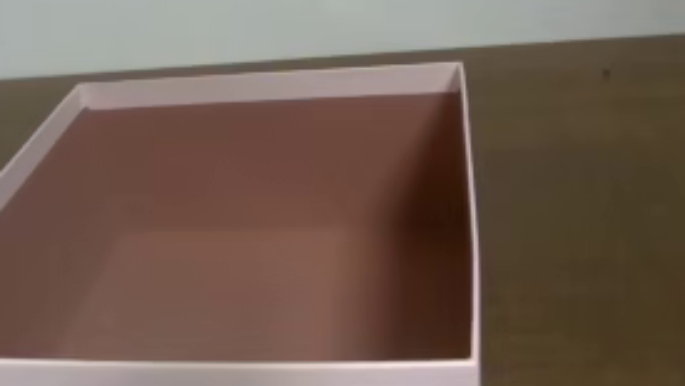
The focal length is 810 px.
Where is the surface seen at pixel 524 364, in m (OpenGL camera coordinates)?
(0.074, -0.070, -0.342)

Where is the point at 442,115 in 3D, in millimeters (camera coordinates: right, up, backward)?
(47, 37, -383)

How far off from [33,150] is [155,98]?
6.9 centimetres

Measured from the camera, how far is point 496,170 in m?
0.47

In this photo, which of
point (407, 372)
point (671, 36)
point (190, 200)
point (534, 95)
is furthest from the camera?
point (671, 36)

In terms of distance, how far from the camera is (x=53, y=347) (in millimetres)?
373

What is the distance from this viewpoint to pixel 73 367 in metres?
0.23

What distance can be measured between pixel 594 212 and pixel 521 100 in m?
0.13

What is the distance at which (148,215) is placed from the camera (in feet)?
1.45

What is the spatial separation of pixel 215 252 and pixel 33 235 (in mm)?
103

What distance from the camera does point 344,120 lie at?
393 mm

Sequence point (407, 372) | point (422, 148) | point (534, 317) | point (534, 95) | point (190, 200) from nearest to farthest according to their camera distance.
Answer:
point (407, 372)
point (534, 317)
point (422, 148)
point (190, 200)
point (534, 95)

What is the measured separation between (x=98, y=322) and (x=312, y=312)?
10.5 centimetres

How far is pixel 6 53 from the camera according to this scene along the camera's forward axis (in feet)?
2.16

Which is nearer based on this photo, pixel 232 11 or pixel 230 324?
pixel 230 324

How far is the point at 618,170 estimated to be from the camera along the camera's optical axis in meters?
0.46

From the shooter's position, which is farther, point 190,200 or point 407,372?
point 190,200

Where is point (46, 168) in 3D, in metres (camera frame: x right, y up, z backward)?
(-0.134, 0.011, -0.360)

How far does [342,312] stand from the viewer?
1.245 feet

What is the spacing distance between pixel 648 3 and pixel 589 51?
0.06 m

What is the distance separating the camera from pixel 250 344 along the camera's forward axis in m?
0.37

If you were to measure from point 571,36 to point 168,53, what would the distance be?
316 mm
